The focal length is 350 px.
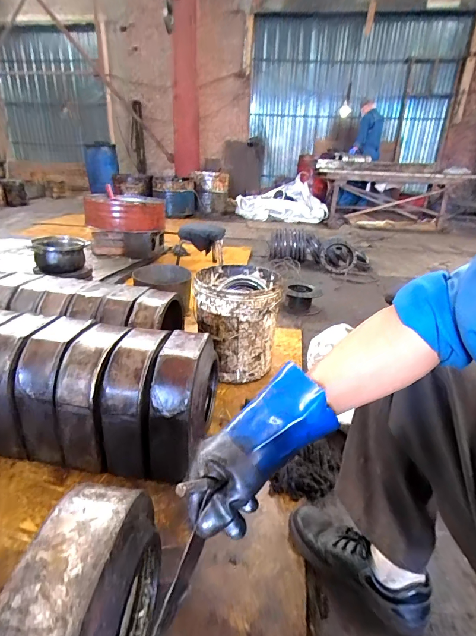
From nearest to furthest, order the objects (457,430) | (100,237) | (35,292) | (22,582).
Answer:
1. (22,582)
2. (457,430)
3. (35,292)
4. (100,237)

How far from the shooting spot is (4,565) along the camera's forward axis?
665 mm

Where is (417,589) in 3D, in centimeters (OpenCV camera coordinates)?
(29.4, 44.4, 58.0)

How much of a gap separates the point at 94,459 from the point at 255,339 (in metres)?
0.584

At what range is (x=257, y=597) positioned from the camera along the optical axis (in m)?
0.640

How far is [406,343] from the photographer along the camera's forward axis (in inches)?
16.13

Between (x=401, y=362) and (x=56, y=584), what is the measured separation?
0.442 metres

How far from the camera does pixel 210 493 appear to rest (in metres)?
0.384

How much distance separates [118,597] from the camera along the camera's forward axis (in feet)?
1.281

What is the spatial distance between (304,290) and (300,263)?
0.781 meters

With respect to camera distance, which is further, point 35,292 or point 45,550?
point 35,292

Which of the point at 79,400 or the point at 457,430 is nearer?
the point at 457,430

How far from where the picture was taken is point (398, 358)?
1.345 feet

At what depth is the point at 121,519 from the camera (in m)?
0.437

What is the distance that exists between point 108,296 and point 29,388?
1.276ft

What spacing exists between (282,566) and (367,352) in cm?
51.7

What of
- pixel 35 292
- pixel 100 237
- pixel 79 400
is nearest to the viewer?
pixel 79 400

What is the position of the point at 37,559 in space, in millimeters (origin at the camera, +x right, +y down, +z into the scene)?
(-219, 264, 388)

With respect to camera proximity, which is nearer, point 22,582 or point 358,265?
point 22,582

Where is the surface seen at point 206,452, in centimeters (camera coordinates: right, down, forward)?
(-3.5, 14.8, 39.0)

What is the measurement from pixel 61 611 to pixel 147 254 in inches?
102.64

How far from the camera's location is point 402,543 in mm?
576

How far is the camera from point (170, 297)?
1133mm
